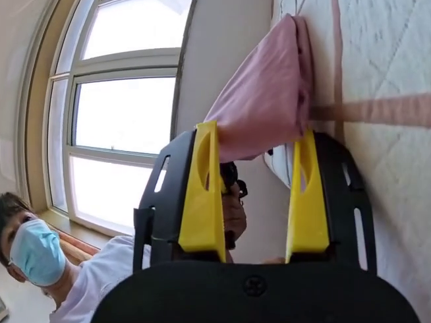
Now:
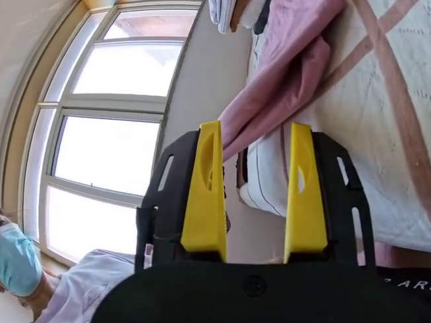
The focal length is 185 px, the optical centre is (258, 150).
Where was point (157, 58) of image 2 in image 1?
[171, 7]
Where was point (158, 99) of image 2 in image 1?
[173, 51]
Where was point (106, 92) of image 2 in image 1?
[117, 52]
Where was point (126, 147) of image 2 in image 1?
[144, 106]
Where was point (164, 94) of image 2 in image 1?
[179, 45]
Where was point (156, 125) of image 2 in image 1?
[172, 79]
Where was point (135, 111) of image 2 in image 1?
[149, 67]
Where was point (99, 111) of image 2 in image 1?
[112, 72]
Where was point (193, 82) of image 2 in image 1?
[209, 28]
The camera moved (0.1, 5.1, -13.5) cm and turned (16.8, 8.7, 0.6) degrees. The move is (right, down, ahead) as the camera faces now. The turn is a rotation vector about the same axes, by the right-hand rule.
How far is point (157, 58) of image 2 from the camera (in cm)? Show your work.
Match in image 1: (171, 7)
Lens distortion: too large to triangulate
Depth: about 145.2 cm
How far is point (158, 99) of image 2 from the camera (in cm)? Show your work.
Match in image 1: (173, 51)
Lens distortion: too large to triangulate
Depth: about 131.7 cm
